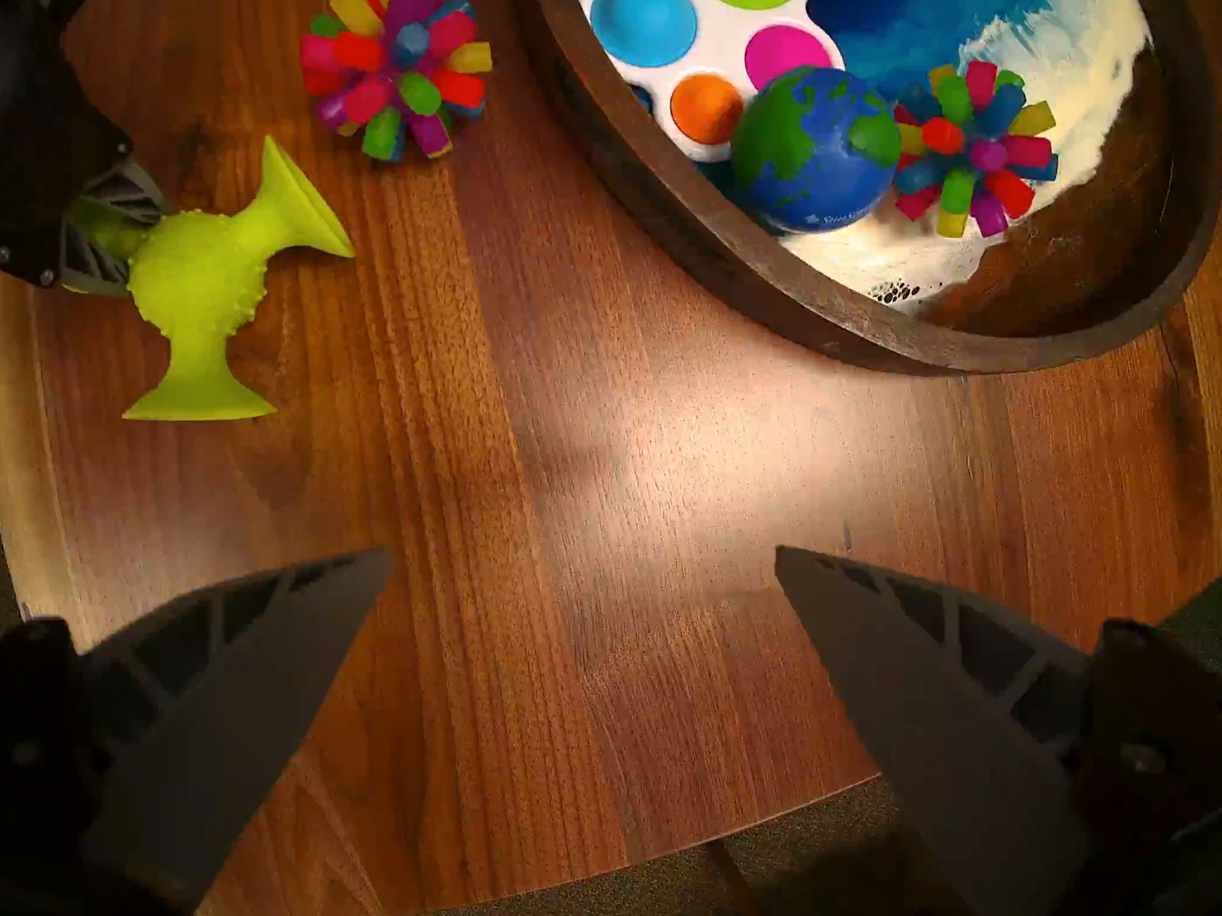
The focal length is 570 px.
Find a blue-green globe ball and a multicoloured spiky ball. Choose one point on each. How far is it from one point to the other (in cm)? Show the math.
Blue-green globe ball: at (815, 144), depth ≈ 19.3 cm
Multicoloured spiky ball: at (390, 62), depth ≈ 19.7 cm
Gap in the image plane ≈ 15.5 cm
Depth gap = 19.7 - 19.3 = 0.4 cm
Straight-line distance = sqrt(gap in the image plane^2 + depth gap^2) = sqrt(15.5^2 + 0.4^2) = 15.5 cm
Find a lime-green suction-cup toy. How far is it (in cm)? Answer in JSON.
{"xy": [201, 266], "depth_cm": 20.3}
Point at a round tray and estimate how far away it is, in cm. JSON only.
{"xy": [1089, 270], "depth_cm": 26.6}
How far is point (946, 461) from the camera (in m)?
0.272
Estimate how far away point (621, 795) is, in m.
0.256
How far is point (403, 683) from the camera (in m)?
0.249
